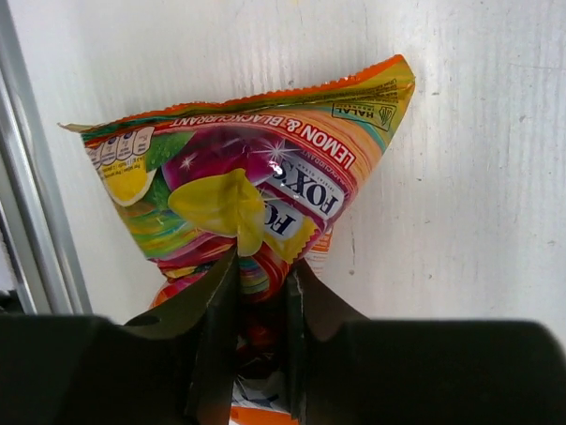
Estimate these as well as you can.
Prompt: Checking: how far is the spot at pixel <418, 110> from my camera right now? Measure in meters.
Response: 0.147 meters

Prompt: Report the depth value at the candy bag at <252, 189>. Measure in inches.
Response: 4.6 inches

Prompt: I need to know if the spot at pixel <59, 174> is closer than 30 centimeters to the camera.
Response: Yes

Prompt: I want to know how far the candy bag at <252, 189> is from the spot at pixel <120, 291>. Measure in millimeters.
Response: 135 millimeters

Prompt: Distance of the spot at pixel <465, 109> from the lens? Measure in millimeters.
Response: 143 millimeters

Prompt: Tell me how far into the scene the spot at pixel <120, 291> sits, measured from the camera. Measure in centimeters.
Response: 20.8 centimeters

